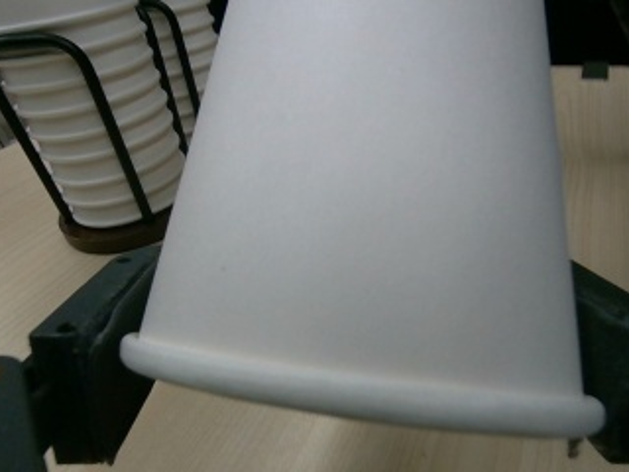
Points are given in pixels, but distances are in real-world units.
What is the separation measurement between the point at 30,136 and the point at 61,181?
3.1 cm

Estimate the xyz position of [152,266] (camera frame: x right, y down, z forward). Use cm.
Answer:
(-3.3, 0.6, 8.5)

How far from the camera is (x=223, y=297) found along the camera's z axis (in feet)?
0.20

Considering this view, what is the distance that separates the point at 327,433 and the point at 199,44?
28.5cm

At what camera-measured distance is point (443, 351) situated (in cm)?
5.4

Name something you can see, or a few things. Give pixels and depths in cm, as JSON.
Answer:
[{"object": "cup", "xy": [374, 197], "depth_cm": 5.7}]

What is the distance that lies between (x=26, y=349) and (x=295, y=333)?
22.2 cm

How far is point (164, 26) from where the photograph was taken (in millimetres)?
289

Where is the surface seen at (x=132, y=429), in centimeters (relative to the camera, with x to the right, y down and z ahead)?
(-7.5, 8.0, 17.2)

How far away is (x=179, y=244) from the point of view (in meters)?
0.07

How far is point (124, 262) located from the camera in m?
0.09

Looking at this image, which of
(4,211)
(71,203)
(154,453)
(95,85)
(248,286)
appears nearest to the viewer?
(248,286)

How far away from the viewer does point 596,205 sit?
0.25 m

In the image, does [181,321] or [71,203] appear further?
[71,203]

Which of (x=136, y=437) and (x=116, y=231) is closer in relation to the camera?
(x=136, y=437)

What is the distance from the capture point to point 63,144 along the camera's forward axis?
0.791ft

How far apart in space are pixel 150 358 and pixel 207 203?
0.081 feet

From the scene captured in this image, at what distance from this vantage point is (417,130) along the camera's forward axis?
0.193 ft
